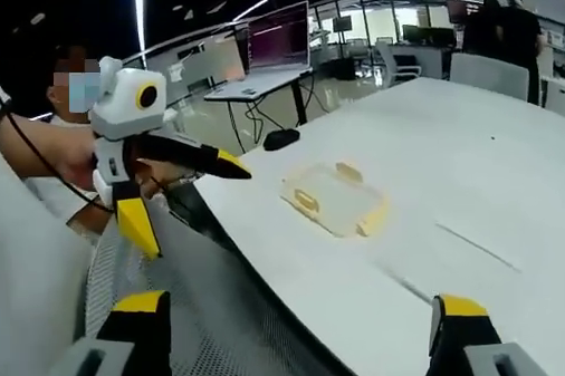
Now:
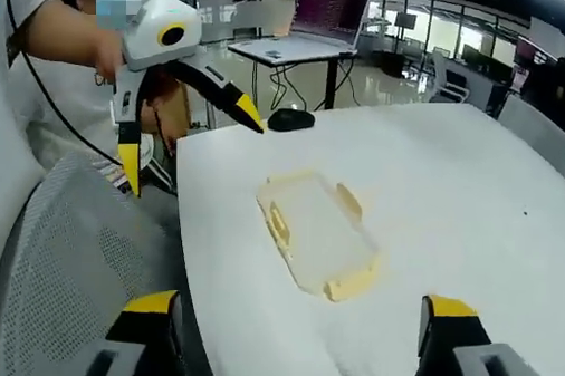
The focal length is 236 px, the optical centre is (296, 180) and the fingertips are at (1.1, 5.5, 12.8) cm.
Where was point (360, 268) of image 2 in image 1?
[374, 207]
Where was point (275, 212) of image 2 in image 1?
[301, 195]
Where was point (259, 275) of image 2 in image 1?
[304, 239]
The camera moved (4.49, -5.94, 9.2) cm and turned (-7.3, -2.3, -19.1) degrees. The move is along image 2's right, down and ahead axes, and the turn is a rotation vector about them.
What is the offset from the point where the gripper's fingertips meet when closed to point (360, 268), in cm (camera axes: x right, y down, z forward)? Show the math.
In image 1: (374, 207)
Lens distortion: small
With the camera's turn undone = (374, 207) rotated by (7.3, 2.3, 19.1) degrees = (375, 203)
Shift in y = 203 - 268 = -65 px
Pixels from centre = 203 - 180 = 23 px
Depth = (focal length * move down - pixels from centre * move ahead) / shift = (236 * (-5.94) - 23 * 9.2) / (-65) = (-1401.84 - 211.6) / (-65) = -1613.44 / (-65) = 24.8 cm
Right of the camera: about 7.3 cm
Down from the camera: about 10.0 cm
Offset = (right, down, depth) - fingertips = (7.3, 10.0, 24.8) - (1.1, 5.5, 12.8) = (6.2, 4.5, 12.0) cm
Between the fingers? no
